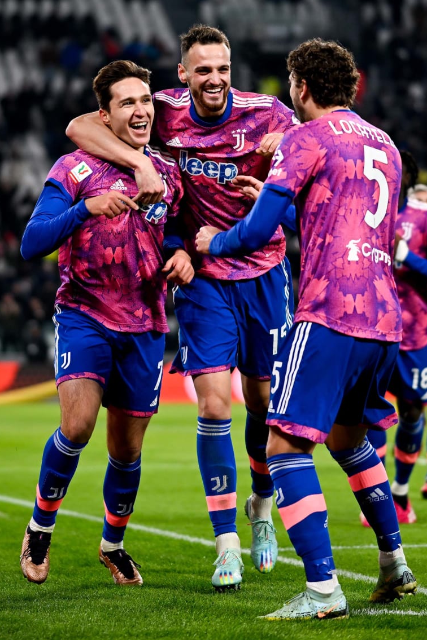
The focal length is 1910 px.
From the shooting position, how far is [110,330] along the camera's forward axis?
31.0ft

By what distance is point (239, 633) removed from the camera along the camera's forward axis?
706cm

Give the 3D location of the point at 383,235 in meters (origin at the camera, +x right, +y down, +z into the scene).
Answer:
(0.69, -0.34, 7.76)

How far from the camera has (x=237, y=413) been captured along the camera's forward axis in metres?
28.7

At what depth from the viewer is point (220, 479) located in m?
9.69

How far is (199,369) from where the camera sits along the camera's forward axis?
32.2 ft

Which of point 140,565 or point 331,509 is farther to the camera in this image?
point 331,509

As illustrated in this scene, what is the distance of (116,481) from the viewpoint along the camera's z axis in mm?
9914

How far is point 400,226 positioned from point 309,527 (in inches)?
287

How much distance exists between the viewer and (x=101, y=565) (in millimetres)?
10750

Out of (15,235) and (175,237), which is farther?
(15,235)

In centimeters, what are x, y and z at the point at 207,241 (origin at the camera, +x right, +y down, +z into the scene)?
(-3, -34, 823)

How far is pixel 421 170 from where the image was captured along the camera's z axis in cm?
4628

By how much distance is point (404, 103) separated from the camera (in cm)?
4944

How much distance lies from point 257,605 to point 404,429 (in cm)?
631

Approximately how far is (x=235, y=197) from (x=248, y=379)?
1071mm

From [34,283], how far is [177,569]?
91.1 ft

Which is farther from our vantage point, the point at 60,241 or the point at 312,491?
the point at 60,241

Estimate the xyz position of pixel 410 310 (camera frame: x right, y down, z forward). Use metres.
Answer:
(1.44, -0.07, 14.02)

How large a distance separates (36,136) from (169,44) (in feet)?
25.6

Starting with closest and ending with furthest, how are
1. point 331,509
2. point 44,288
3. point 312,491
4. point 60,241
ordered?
1. point 312,491
2. point 60,241
3. point 331,509
4. point 44,288

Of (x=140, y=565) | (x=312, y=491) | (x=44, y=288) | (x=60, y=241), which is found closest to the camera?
(x=312, y=491)

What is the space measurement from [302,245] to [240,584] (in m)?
2.18
